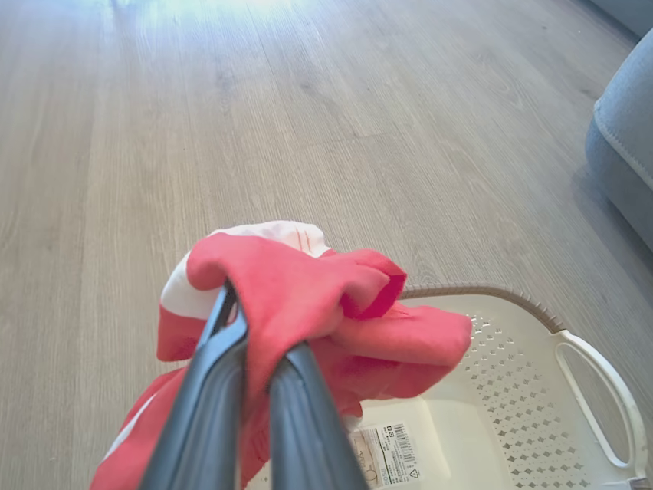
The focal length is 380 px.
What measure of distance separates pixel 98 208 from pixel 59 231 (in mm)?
66

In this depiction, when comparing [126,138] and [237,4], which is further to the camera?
[237,4]

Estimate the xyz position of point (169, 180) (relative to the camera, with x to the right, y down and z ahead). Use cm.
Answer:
(-26.0, -10.7, 58.6)

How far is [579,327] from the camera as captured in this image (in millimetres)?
529

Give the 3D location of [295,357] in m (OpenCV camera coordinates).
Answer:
(-0.006, 0.022, 0.073)

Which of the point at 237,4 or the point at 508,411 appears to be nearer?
the point at 508,411

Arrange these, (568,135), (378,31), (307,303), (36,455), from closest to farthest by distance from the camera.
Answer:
1. (307,303)
2. (36,455)
3. (568,135)
4. (378,31)

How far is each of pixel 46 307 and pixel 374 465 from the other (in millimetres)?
456

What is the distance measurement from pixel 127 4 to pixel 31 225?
0.662 meters

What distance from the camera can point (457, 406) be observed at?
44.7cm

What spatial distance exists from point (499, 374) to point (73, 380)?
483 mm

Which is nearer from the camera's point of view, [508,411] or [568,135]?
[508,411]

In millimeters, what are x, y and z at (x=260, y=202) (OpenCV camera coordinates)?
(-106, -69, 584)

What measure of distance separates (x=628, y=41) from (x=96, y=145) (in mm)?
1160

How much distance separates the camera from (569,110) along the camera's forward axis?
75.7 cm

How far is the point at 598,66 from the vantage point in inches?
33.19

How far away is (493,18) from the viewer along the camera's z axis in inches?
35.99

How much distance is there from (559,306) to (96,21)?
108.6 cm

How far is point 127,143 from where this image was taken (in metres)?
0.616

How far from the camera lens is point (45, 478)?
0.366 metres

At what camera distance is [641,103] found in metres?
0.497

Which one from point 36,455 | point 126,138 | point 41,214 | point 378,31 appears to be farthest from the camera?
point 378,31

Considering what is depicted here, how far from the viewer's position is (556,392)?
357 millimetres
